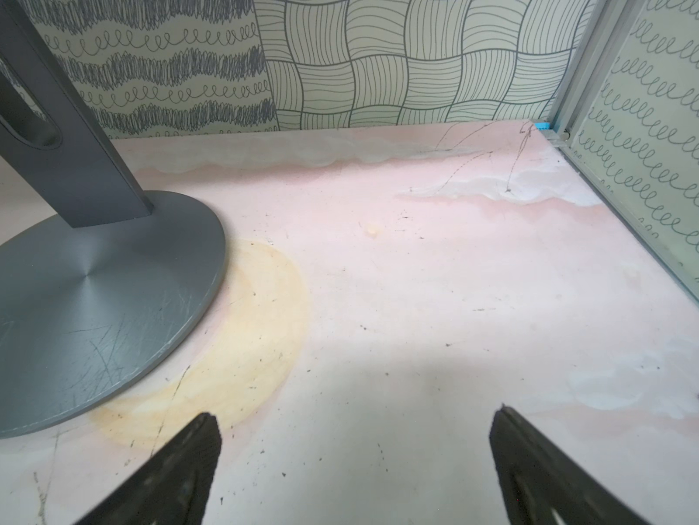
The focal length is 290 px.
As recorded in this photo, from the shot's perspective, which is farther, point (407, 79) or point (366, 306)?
point (407, 79)

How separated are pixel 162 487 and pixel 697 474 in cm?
23.2

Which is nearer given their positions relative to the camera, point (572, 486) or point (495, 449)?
point (572, 486)

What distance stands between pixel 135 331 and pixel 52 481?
0.251 feet

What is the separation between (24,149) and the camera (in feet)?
0.666

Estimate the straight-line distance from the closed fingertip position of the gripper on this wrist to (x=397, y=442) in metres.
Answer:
0.079

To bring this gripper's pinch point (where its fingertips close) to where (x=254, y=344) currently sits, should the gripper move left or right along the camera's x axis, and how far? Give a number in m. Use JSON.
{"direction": "left", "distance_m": 0.065}

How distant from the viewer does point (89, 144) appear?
0.212 metres

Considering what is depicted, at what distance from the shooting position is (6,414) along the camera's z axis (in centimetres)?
17.0

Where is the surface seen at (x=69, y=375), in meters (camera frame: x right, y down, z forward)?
(-0.171, 0.064, 0.182)

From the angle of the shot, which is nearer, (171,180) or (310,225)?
(310,225)

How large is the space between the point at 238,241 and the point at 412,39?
30.0 centimetres

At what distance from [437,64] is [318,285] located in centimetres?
31.3

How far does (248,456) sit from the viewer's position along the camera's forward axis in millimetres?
158

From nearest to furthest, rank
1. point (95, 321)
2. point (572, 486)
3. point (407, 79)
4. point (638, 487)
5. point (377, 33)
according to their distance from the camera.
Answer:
1. point (572, 486)
2. point (638, 487)
3. point (95, 321)
4. point (377, 33)
5. point (407, 79)

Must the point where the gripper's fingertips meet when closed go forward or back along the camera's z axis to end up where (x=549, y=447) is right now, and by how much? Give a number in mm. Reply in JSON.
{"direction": "back", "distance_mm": 18}

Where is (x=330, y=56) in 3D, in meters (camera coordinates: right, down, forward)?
(-0.023, -0.235, 0.355)

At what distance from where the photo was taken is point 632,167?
0.325 meters

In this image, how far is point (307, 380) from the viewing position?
0.181m

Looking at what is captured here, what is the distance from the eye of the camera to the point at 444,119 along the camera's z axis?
0.410m

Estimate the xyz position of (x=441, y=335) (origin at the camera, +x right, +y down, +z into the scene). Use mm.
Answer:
(61, 45, 196)

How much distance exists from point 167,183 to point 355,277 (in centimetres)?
23.9

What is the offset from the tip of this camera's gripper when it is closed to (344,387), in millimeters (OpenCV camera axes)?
(-4, 21, 81)

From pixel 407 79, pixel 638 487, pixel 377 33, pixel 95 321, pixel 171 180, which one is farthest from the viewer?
pixel 407 79

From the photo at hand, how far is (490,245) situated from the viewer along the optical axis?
9.58 inches

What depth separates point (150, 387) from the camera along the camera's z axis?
18.3 cm

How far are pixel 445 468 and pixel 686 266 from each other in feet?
1.037
